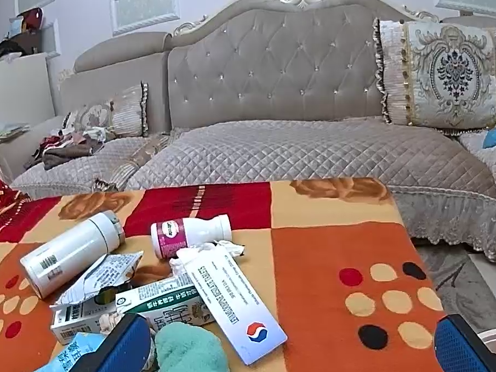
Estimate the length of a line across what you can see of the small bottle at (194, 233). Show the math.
Physical size ≈ 10.7 cm
Opposite edges: (152, 242), (230, 226)
Size in the image = √((230 - 152)² + (242 - 226)²) = 80 px
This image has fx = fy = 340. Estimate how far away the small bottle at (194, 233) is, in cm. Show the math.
Depth = focal length × physical size / size in the image = 340 × 10.7 / 80 = 45.5 cm
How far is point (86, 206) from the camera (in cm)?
63.3
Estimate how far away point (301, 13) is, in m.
1.46
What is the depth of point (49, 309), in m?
0.35
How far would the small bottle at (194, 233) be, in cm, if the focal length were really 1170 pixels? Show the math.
Depth = focal length × physical size / size in the image = 1170 × 10.7 / 80 = 156.5 cm
